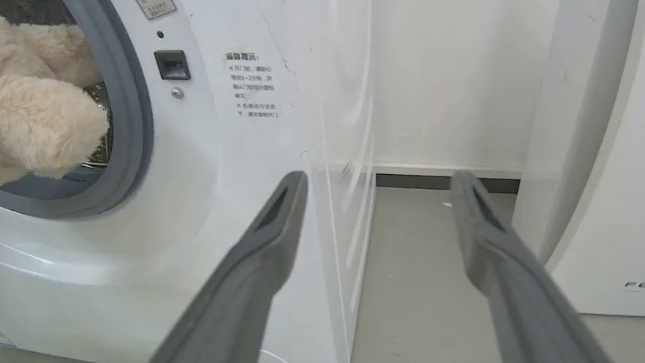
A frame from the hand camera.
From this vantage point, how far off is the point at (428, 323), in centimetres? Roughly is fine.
61 centimetres
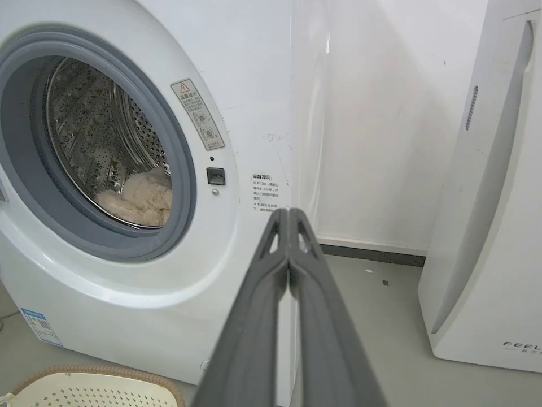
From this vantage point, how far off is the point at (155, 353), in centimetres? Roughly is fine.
55 centimetres
